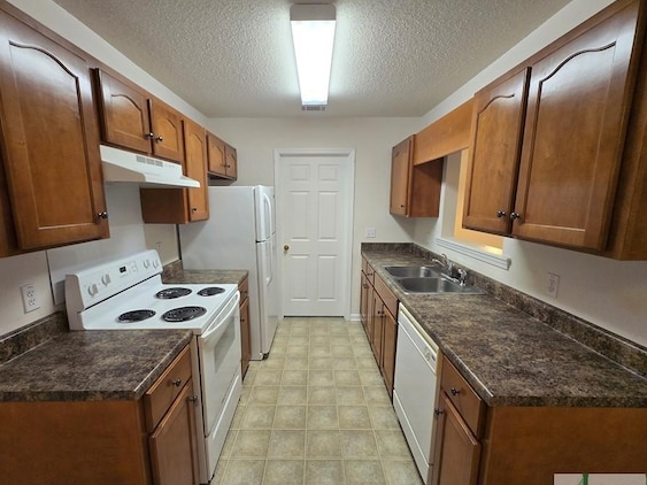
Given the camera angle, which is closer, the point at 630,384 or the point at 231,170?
the point at 630,384

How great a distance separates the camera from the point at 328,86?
2.37m

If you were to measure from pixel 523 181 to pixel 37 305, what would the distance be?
2167 mm

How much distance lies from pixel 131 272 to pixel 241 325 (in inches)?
37.2

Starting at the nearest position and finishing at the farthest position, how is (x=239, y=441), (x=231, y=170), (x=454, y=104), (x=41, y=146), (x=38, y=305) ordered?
(x=41, y=146) → (x=38, y=305) → (x=239, y=441) → (x=454, y=104) → (x=231, y=170)

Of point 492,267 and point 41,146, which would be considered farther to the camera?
point 492,267

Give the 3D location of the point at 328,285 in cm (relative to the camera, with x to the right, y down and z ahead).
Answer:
(5, 57, 376)

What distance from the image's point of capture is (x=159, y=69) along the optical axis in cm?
205

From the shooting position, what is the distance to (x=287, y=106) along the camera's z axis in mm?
2925

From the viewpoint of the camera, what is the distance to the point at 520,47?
5.90 ft

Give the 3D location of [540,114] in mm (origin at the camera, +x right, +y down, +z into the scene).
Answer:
(839, -494, 1183)

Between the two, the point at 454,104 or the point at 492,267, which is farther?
the point at 454,104

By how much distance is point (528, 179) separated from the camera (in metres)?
1.24

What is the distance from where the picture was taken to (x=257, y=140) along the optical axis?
11.1 ft

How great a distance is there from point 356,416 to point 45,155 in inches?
88.8

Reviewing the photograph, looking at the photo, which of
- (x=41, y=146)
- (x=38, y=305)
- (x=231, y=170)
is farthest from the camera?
(x=231, y=170)

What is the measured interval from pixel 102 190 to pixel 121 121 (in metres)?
0.38

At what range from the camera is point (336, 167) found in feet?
11.6

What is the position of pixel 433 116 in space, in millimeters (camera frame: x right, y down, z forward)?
(1119, -1280, 3070)

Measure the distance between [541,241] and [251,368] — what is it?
2414 millimetres

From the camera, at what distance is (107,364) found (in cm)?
106

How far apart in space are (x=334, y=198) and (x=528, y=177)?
2466mm

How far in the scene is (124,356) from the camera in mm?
1124
